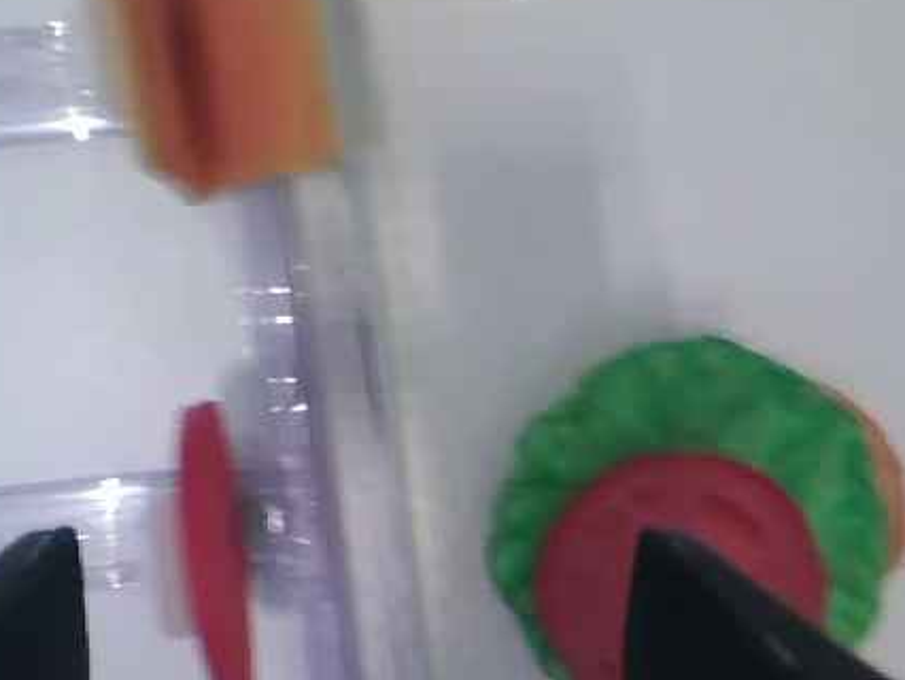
In the tool frame, the standing tomato slice at (215, 581) is offset from the fingertips by 1.2 inches left, 3.0 inches down and 4.2 inches forward.
To grasp the stacked tomato slice at (697, 500), the jaws have to slide right.
The stacked tomato slice at (697, 500) lies ahead of the gripper tips, along the gripper axis, by 6.3 inches.
